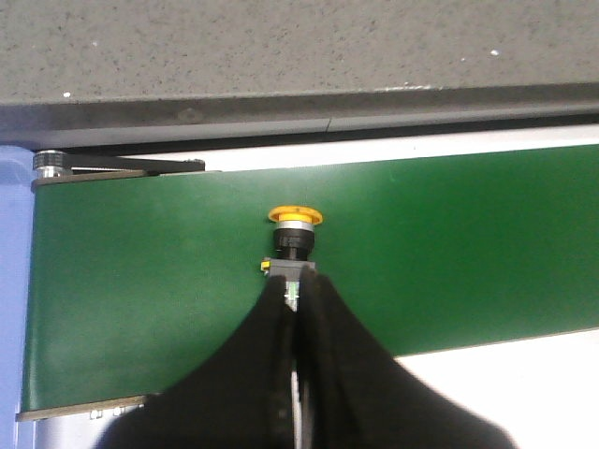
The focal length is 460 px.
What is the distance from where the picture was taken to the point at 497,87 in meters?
0.381

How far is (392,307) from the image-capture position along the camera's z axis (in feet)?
1.079

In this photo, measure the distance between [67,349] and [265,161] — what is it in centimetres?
20.4

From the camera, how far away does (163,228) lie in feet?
1.081

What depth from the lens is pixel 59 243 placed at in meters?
0.317

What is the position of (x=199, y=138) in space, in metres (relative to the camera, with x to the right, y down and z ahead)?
(-0.086, -0.055, 0.392)

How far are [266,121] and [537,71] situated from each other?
0.232 meters

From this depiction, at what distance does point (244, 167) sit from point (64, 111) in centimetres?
14.2

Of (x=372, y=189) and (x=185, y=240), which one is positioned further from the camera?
(x=372, y=189)

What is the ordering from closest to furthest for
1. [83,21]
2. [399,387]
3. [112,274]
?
[399,387], [112,274], [83,21]

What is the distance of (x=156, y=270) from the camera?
0.319 meters

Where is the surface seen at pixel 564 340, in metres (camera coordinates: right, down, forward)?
(0.232, 0.120, 0.407)

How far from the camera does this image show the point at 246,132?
392 mm

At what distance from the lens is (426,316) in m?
0.329

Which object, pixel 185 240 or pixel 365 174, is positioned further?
pixel 365 174

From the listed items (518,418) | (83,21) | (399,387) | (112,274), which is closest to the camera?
(399,387)

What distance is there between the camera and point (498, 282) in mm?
344

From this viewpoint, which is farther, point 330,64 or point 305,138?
point 305,138

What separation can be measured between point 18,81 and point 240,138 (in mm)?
169

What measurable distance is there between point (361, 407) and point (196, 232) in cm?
28.0

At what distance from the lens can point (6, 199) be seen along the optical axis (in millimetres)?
389

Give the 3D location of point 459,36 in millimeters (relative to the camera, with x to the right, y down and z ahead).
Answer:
(135, -143, 393)

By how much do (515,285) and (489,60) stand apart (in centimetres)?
18.6
